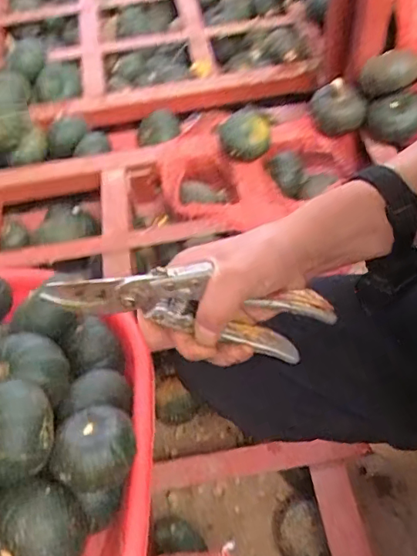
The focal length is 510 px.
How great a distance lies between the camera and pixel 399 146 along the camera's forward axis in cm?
103.2

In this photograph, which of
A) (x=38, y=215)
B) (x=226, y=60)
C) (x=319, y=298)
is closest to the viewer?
(x=319, y=298)

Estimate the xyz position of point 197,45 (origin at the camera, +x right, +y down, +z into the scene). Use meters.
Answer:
(-0.028, -0.619, 1.397)

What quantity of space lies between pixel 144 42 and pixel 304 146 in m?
0.606

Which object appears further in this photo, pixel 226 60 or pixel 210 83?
pixel 226 60

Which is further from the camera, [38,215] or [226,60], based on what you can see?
[226,60]

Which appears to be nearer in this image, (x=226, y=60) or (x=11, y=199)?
(x=11, y=199)

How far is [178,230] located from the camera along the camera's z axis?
0.941 meters

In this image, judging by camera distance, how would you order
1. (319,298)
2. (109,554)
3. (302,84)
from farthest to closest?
(302,84)
(109,554)
(319,298)

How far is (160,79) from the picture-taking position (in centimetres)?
125.6

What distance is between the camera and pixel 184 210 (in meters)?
0.998

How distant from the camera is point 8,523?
436 mm

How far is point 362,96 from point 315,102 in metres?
0.096

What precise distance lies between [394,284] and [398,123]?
70.4cm

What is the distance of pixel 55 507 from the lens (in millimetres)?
450

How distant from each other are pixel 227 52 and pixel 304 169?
55.0cm

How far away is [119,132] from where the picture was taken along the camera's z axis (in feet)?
4.112

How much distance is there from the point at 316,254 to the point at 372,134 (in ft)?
2.509

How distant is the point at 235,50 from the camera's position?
1437 millimetres

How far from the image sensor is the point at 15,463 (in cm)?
44.1

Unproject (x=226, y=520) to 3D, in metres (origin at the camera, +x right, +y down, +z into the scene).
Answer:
(0.029, 0.380, 0.768)

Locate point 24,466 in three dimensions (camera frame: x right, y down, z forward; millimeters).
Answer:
(-164, 168, 443)

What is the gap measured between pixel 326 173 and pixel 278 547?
72.6cm
